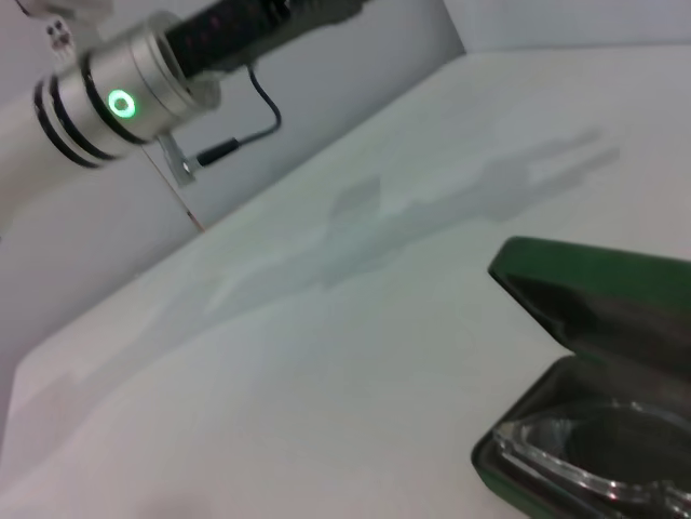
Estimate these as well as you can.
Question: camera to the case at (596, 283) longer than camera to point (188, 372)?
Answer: No

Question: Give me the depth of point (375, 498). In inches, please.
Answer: Around 11.1 inches

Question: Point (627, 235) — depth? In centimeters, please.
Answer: Around 34.7 centimeters

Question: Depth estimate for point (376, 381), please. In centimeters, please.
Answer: Around 34.6 centimeters

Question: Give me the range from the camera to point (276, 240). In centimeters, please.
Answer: Around 57.5 centimeters

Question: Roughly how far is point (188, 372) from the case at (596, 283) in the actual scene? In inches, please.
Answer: Around 12.7 inches

